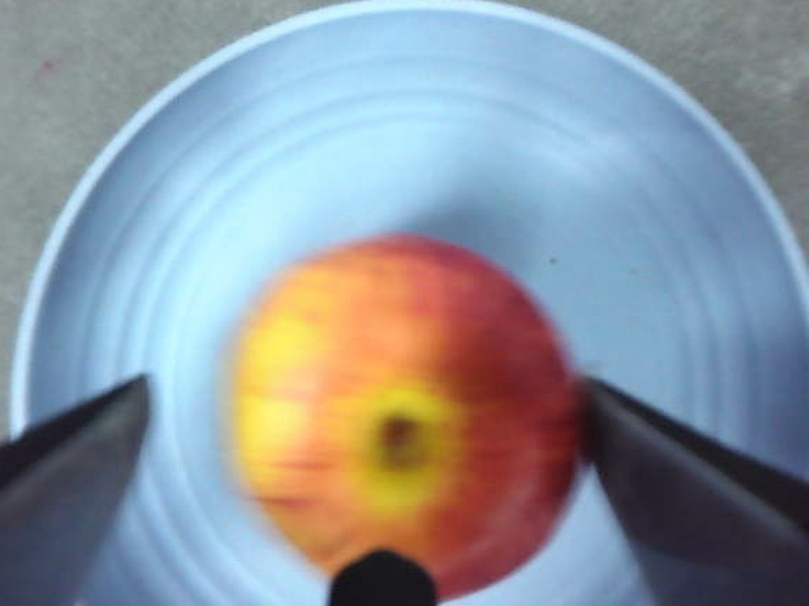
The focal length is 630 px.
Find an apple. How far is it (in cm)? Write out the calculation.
Position in the image: (410, 395)
Opposite edges: (233, 372), (577, 450)
Size in pixels = sqrt((577 - 233)^2 + (450 - 372)^2) = 353 px
Actual size ≈ 6.5 cm
Distance from the camera = focal length * actual size / size in pixels = 630 * 6.5 / 353 = 11.6 cm
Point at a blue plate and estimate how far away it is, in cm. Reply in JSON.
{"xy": [491, 127], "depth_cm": 18.0}
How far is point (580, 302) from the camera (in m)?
0.186
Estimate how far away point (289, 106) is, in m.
0.172
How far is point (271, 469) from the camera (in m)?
0.109
